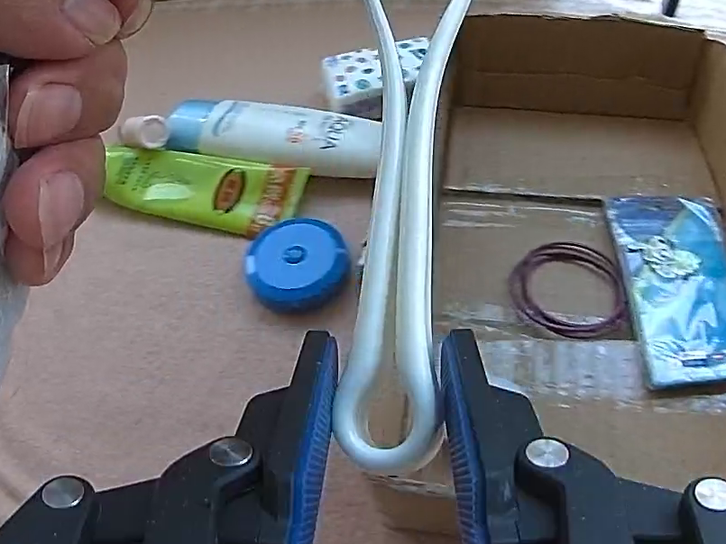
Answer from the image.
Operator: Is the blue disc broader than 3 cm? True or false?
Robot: true
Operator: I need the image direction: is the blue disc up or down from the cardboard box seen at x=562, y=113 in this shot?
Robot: down
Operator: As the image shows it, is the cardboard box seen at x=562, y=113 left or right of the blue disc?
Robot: right
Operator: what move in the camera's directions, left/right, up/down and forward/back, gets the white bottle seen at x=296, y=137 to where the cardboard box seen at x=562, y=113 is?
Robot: 15.9 cm right, 1.9 cm up, 2.6 cm forward
